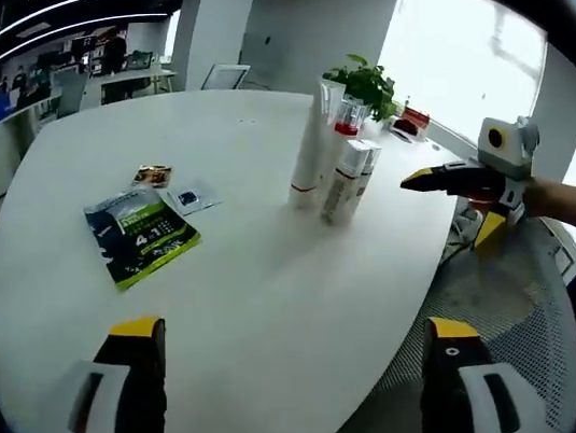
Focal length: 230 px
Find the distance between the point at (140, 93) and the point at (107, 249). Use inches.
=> 136.7
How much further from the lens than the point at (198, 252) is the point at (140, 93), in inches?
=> 86.1
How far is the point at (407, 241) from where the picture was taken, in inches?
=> 13.5
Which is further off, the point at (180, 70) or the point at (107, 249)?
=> point at (180, 70)
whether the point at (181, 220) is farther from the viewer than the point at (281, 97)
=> Nope
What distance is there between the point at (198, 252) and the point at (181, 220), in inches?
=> 2.3
